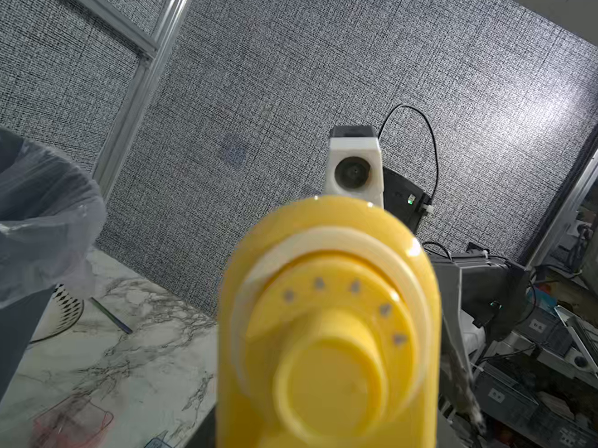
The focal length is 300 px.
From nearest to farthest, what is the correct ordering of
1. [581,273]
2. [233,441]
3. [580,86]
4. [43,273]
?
[233,441]
[43,273]
[581,273]
[580,86]

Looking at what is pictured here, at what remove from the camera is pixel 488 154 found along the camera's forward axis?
25.90 inches

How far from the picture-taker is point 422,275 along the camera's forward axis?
0.208 feet

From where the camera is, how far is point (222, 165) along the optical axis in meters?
0.755

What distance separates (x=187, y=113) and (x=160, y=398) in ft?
1.896

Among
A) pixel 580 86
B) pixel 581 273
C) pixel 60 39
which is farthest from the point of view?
pixel 580 86

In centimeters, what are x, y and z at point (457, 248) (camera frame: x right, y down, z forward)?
(37.0, 5.3, 68.7)

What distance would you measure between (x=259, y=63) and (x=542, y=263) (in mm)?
766

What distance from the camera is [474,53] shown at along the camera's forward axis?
64.4cm

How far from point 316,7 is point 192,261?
64.2cm

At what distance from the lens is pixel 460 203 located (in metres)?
0.677

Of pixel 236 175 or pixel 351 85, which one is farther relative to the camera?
pixel 236 175

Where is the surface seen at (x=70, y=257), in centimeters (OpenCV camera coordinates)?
(-16.1, 2.2, 22.6)

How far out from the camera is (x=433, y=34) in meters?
0.654

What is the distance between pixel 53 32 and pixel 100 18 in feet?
0.299

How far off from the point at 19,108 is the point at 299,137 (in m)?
0.518

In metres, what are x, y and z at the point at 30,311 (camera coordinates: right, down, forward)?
(-0.189, 0.058, 0.228)

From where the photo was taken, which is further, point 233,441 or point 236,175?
point 236,175

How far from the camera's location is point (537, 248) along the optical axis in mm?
635

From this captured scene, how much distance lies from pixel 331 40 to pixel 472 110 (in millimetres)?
351

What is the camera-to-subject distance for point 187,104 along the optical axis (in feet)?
2.472

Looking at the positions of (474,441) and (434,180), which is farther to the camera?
(434,180)

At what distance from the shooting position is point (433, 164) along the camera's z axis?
680 mm
